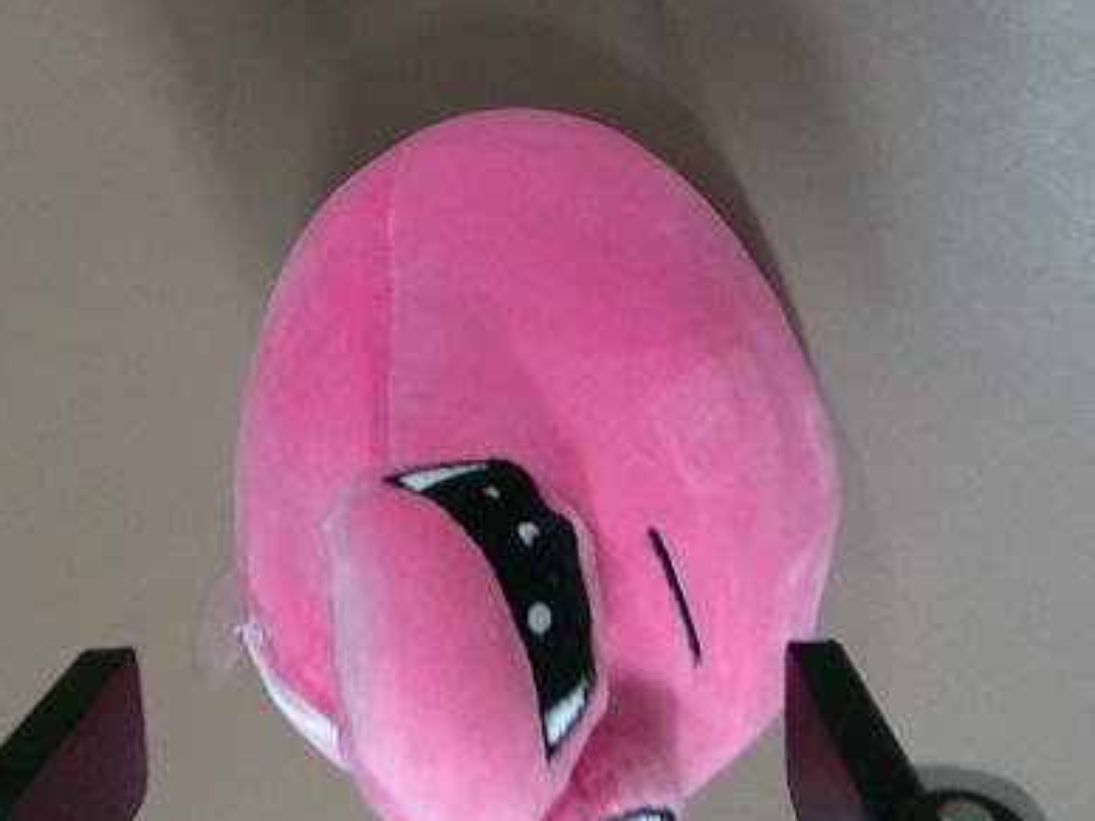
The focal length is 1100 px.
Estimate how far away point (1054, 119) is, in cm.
28.9
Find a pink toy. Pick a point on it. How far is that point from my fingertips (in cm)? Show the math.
Where the fingertips would meet: pixel (465, 664), depth ≈ 16.4 cm
Pink toy: pixel (540, 481), depth ≈ 19.9 cm
Forward = object depth − fingertip depth = 19.9 − 16.4 = 3.5 cm
Right of the fingertips ≈ 1.1 cm
Down from the fingertips ≈ -2.1 cm
Distance = √(forward² + right² + down²) = √(3.5² + 1.1² + (-2.1)²) = 4.2 cm
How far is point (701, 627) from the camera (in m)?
0.219
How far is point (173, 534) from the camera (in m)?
0.417
